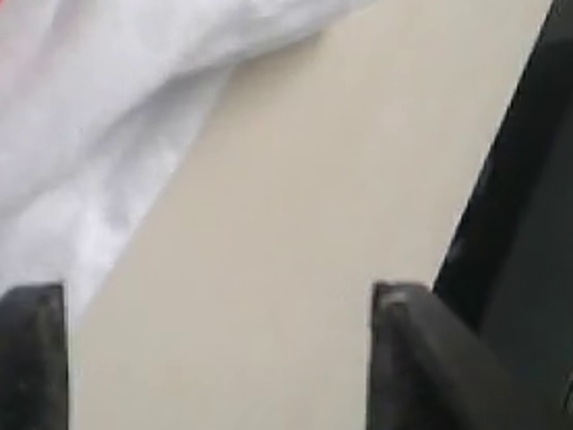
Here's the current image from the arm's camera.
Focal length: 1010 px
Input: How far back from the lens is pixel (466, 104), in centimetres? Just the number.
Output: 38.4
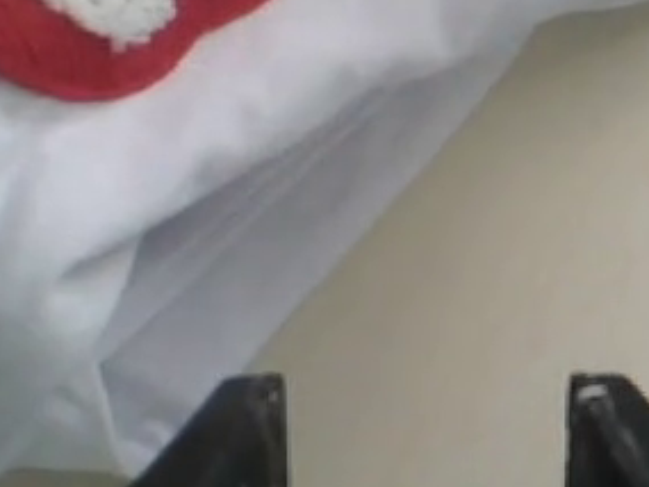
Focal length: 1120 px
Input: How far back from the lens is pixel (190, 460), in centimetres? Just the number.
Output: 9.8
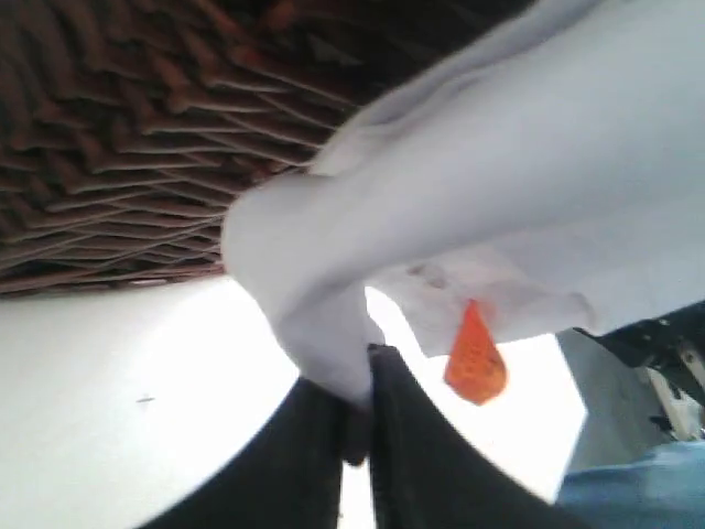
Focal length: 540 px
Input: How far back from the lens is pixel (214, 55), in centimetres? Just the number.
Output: 11.4
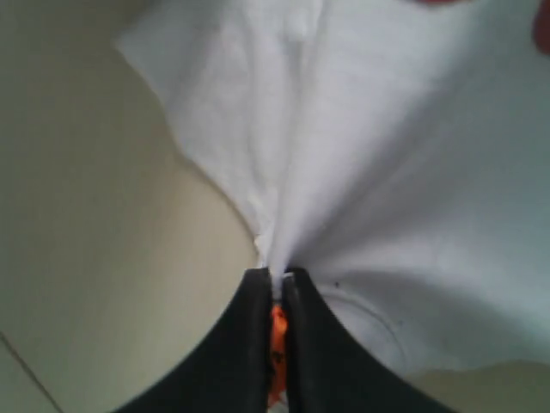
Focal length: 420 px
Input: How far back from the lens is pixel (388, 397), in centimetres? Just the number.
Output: 6.1
